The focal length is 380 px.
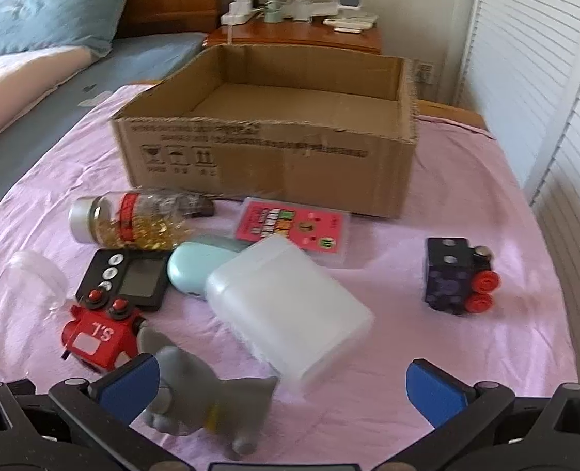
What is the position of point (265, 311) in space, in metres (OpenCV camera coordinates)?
(-0.013, 0.041, 0.205)

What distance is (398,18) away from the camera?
116.7 cm

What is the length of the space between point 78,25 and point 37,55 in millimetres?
178

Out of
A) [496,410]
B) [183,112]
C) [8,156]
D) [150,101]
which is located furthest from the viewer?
[8,156]

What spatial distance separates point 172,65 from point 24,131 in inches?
15.68

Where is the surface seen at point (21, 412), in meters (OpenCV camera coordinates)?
(-0.058, 0.037, 0.062)

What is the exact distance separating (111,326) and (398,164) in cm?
22.4

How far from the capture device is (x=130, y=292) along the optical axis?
0.252m

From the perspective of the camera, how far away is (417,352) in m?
0.228

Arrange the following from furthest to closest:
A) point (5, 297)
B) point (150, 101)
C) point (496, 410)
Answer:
point (150, 101) → point (5, 297) → point (496, 410)

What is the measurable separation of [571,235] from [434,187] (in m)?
0.338

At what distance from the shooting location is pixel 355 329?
0.199m

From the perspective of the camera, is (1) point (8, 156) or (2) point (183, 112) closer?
(2) point (183, 112)

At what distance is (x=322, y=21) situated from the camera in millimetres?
1089

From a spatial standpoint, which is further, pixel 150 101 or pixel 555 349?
pixel 150 101

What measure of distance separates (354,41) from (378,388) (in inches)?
37.98

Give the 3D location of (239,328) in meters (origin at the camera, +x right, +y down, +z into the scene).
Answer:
(-0.028, 0.052, 0.210)

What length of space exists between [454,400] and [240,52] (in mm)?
492

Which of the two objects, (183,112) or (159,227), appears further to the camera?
(183,112)

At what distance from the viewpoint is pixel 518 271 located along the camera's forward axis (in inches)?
10.80

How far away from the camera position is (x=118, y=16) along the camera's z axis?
94.4 centimetres

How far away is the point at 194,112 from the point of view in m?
0.436

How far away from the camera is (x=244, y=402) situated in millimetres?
172
